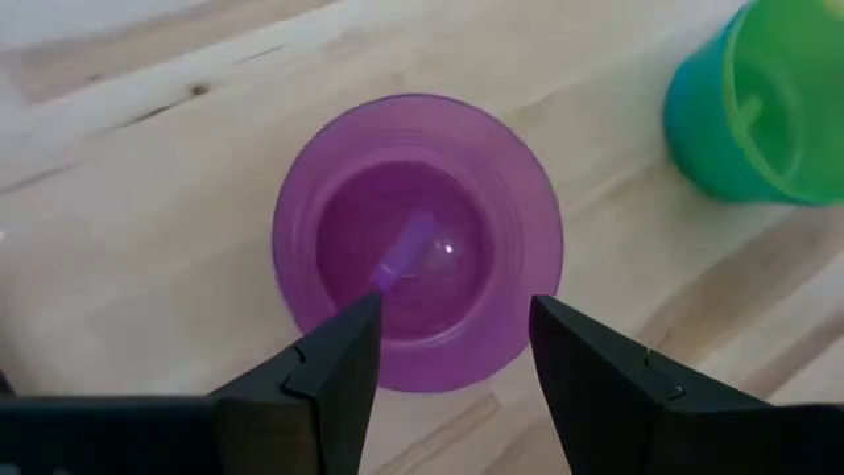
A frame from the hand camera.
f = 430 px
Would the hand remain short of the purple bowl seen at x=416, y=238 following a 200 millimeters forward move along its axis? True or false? false
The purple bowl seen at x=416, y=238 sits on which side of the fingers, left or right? left
